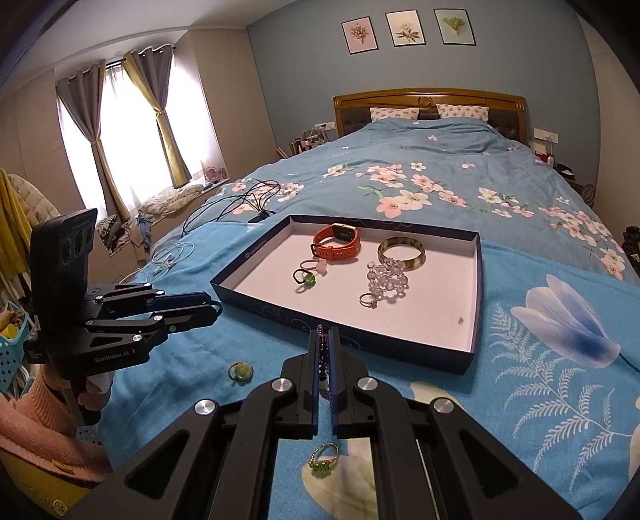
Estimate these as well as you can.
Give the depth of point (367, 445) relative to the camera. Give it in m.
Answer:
0.143 metres
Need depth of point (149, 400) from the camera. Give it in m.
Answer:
0.193 metres
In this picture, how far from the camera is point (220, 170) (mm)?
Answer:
2313 millimetres
